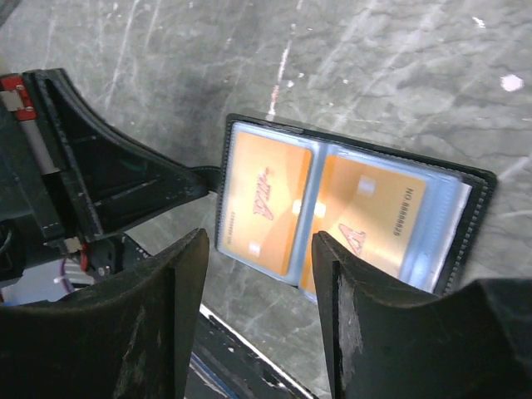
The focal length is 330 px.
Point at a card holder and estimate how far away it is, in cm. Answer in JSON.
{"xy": [407, 211], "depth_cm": 15.9}
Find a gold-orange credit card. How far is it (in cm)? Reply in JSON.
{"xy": [268, 174], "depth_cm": 20.8}
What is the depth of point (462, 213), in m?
0.148
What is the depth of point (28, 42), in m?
0.403
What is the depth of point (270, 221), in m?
0.213
